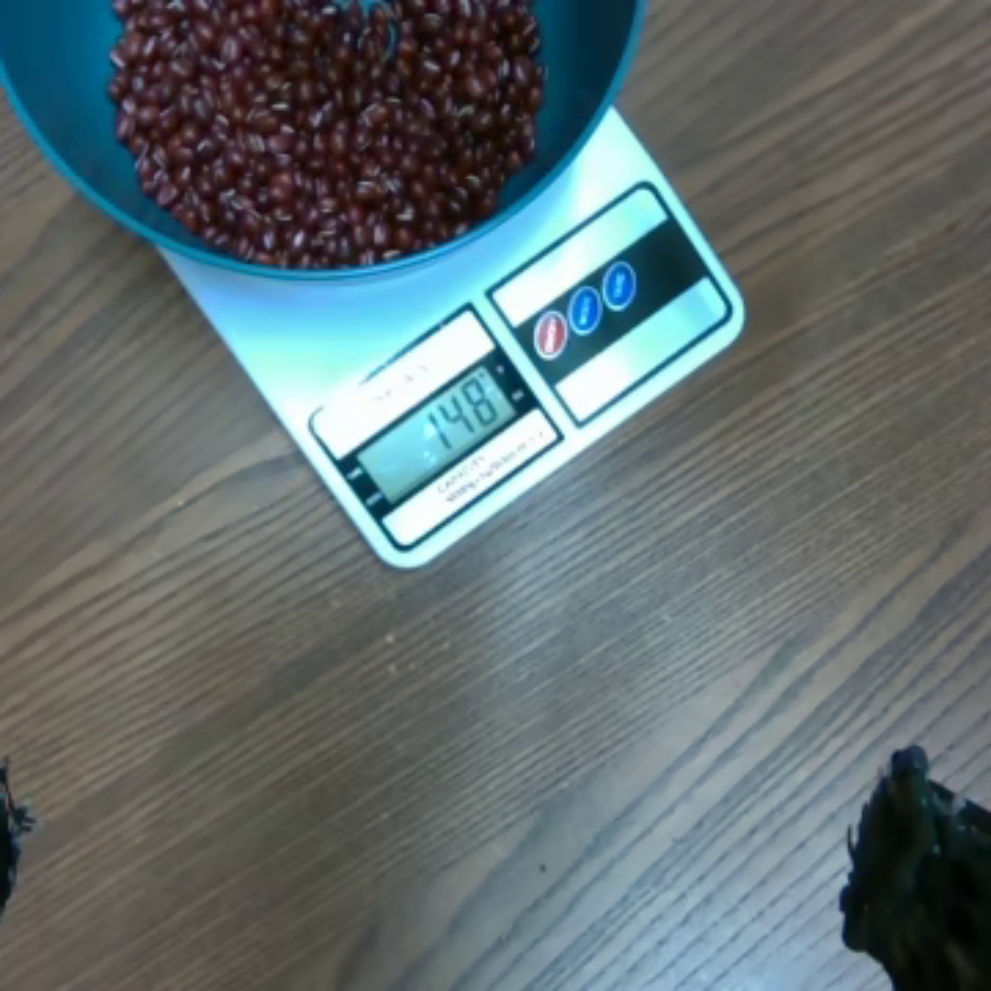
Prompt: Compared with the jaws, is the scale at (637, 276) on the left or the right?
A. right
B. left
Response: A

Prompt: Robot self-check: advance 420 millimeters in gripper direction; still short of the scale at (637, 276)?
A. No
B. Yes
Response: A

